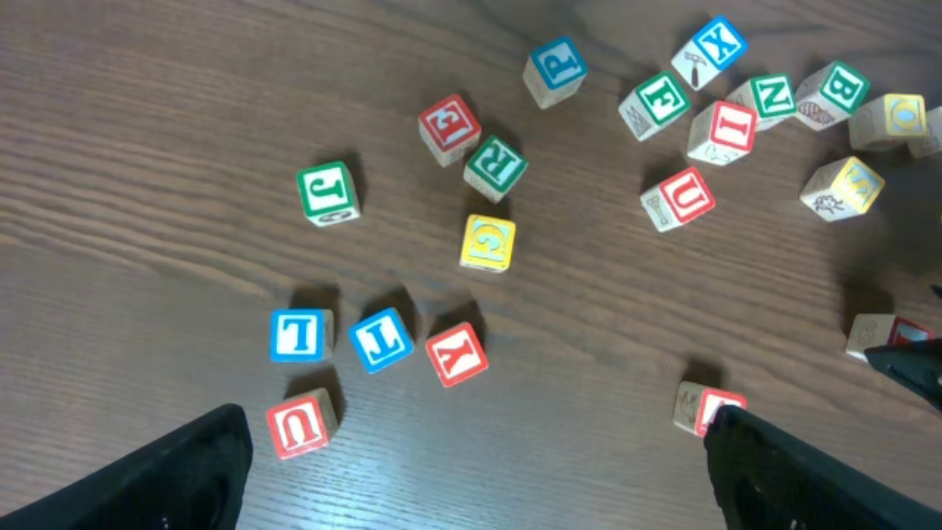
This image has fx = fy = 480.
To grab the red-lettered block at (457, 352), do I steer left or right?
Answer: left
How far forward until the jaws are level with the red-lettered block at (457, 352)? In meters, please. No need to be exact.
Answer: 0.16
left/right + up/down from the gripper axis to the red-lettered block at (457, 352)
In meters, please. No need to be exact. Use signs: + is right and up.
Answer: (-0.01, -0.10)
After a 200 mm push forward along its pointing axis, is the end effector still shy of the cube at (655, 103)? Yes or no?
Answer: yes
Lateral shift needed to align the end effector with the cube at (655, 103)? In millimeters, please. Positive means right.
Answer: 118
